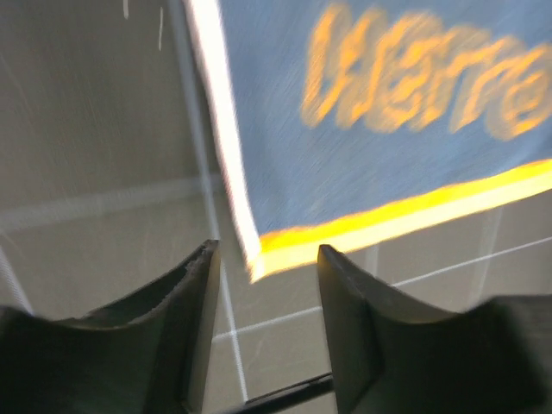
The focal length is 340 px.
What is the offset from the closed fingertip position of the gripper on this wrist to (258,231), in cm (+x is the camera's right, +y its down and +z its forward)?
(-0.7, -0.5, 4.2)

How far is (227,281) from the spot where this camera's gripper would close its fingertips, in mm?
70

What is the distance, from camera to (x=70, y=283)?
0.585 feet

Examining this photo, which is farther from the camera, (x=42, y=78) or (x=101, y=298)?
(x=101, y=298)

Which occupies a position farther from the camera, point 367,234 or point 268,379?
point 268,379

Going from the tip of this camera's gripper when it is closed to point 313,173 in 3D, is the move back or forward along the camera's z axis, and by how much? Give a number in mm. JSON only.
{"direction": "forward", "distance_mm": 40}

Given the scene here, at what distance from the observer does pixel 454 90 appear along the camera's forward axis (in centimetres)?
19.5

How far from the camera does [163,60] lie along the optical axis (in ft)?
0.496

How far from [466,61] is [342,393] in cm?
18.7

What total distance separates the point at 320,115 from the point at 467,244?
0.566ft

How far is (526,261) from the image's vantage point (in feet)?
0.974

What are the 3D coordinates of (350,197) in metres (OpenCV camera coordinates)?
(0.044, -0.007, 0.202)

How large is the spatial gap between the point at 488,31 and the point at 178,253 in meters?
0.213

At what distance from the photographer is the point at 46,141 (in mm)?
149

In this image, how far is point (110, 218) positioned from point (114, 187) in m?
0.017

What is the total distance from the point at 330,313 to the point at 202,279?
0.147ft

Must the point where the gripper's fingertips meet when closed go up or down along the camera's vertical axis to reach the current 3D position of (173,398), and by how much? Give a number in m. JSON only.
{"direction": "down", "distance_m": 0.026}

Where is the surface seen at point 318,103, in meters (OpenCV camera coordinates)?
(0.021, -0.054, 0.172)

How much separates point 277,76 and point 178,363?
12.9 centimetres

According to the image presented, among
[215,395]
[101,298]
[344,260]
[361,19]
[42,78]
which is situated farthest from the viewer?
[215,395]

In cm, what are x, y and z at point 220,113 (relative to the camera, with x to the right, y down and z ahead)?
(-2.7, -4.5, 15.9)

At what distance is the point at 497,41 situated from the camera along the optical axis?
0.191 metres

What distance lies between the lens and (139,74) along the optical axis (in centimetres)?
15.1

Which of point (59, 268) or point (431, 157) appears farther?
point (431, 157)

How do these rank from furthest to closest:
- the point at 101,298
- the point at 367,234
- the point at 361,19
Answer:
1. the point at 367,234
2. the point at 101,298
3. the point at 361,19

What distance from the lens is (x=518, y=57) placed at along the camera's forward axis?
0.200m

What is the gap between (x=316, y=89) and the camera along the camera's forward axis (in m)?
0.168
